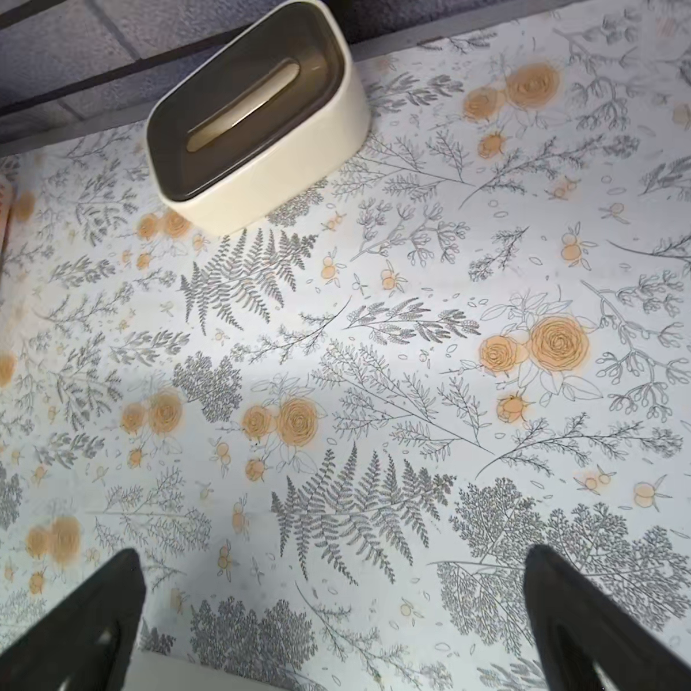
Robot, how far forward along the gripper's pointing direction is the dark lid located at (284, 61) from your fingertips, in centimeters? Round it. 34 centimeters
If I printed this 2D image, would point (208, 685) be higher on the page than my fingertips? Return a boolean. false
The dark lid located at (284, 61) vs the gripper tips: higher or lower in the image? higher
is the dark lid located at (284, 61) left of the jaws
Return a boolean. true
